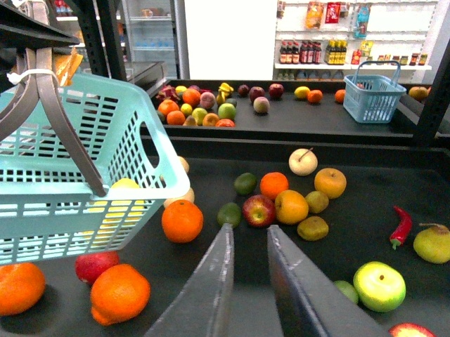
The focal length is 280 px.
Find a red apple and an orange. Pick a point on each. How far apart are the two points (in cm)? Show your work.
Red apple: at (259, 209), depth: about 66.2 cm
Orange: at (183, 220), depth: about 61.4 cm
Difference across the image: about 17.5 cm
Depth difference = 66.2 - 61.4 = 4.8 cm
Total distance = sqrt(difference across the image^2 + depth difference^2) = sqrt(17.5^2 + 4.8^2) = 18.1 cm
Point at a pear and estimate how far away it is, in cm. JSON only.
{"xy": [432, 243], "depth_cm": 56.5}
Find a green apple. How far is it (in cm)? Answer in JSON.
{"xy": [380, 286], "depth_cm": 47.9}
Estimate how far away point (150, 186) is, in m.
0.447
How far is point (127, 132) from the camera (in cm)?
53.0
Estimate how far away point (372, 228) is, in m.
0.682
